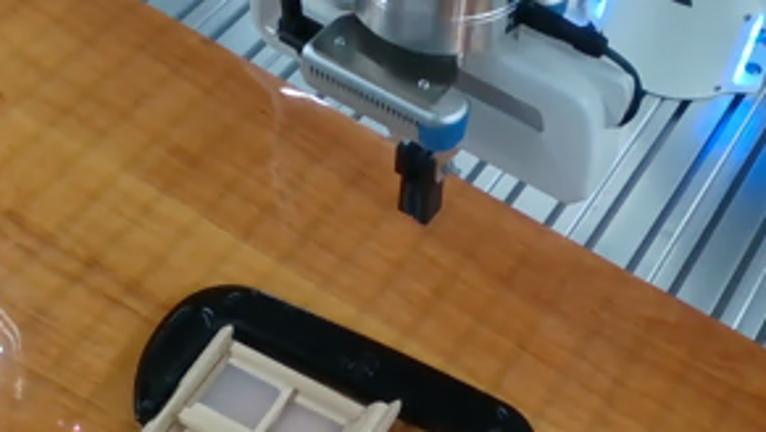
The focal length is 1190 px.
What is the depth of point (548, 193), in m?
0.581
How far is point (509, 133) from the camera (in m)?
0.567
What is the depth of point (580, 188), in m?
0.567
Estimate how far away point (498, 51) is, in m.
0.542
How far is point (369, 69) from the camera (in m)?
0.592
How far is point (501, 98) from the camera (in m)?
0.557
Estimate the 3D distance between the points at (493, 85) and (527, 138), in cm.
3.1
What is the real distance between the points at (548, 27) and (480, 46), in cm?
3.2
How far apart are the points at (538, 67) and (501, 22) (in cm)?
2.8
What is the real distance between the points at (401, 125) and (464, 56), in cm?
9.8
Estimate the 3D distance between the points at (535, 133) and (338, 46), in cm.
11.2
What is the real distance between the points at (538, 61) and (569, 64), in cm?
1.5
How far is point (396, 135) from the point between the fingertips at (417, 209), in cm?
6.5
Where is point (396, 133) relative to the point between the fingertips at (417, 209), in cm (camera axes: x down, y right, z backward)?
-3.9, -0.8, 5.3
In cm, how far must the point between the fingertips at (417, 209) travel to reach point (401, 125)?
6.6
